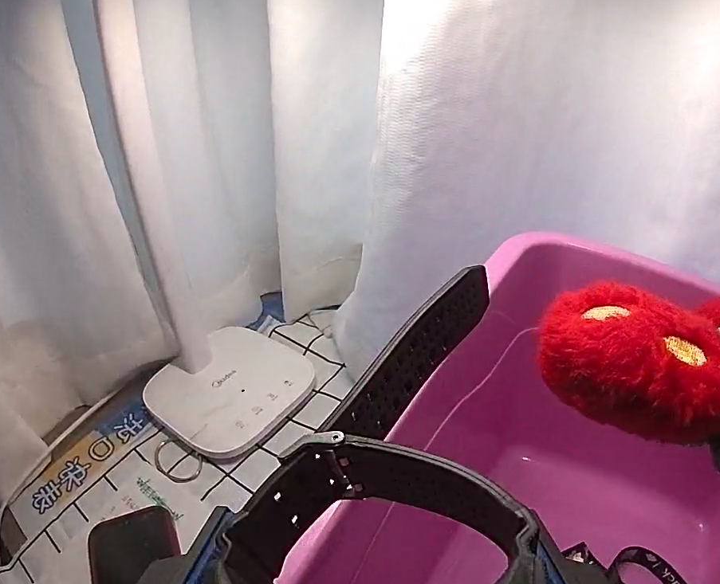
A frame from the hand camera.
**Question:** Give the pixel coordinates of the dark phone. If it isn't there, say 'missing'.
**Answer:** (131, 542)

**Question:** In this image, is point (694, 65) over 10 centimetres away from the camera? (Y/N)
**Answer:** Y

**Question:** Do you see a white desk lamp anywhere? (Y/N)
**Answer:** Y

**Question:** Camera distance of point (112, 274)? Write numbers in words.
**Answer:** thirty-eight centimetres

